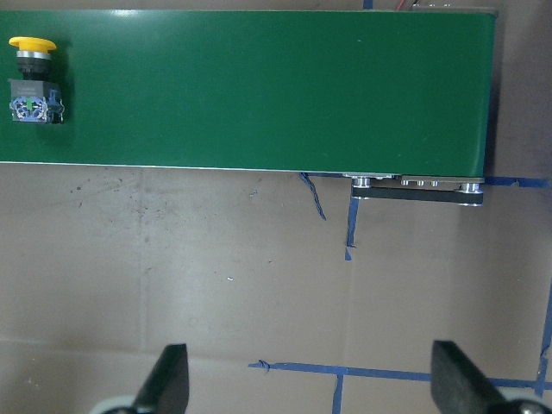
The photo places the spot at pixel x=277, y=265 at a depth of 47.9 cm.
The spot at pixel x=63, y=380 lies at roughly 51.4 cm from the camera.
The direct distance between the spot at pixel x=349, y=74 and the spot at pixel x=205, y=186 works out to 20.6 cm.
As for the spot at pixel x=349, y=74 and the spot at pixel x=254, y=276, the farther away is the spot at pixel x=254, y=276.
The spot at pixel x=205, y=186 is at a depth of 47.4 cm.
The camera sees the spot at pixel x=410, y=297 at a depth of 47.3 cm.
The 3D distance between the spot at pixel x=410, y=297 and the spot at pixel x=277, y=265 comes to 16.1 cm.
